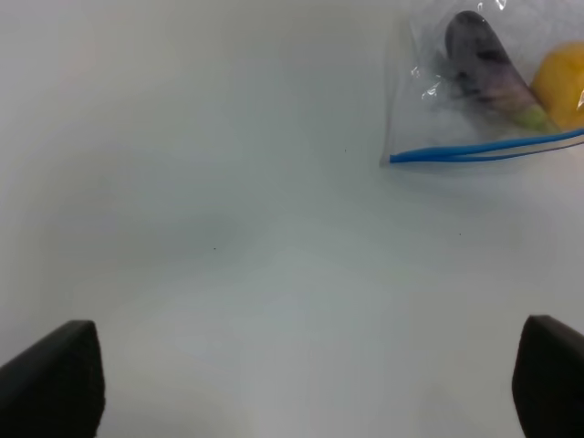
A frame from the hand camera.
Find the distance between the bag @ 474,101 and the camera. 524 millimetres.
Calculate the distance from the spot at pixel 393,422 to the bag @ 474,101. 309 millimetres.
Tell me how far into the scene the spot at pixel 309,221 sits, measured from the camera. 457 millimetres.
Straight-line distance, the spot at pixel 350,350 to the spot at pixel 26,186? 293 millimetres.
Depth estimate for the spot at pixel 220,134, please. 502 millimetres.
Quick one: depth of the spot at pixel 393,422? 366 millimetres.
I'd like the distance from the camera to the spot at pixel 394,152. 498 millimetres.
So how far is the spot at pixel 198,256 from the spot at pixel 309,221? 95 millimetres.
